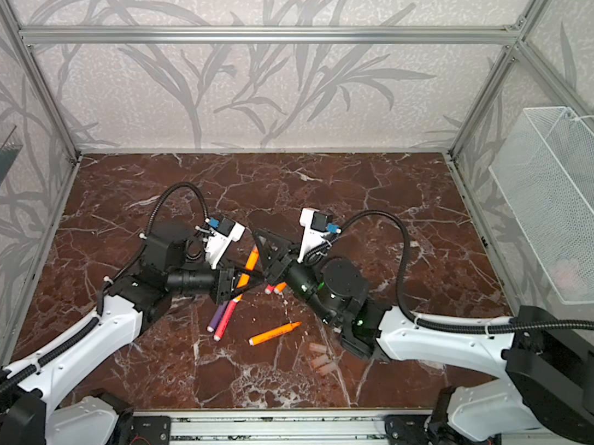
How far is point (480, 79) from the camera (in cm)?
109.4
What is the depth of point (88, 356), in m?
0.505
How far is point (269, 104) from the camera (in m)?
1.157
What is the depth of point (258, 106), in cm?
115.8
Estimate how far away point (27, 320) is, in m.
0.902
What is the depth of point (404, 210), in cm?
110.7
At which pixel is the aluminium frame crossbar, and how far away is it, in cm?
(29, 36), 95.6 cm
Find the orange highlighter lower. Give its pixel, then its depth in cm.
(264, 336), 87.8 cm
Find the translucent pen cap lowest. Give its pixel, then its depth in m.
(322, 362), 0.840 m
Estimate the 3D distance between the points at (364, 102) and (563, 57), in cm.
45.0
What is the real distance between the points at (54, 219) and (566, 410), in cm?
112.7
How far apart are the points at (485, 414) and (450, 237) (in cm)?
55.1
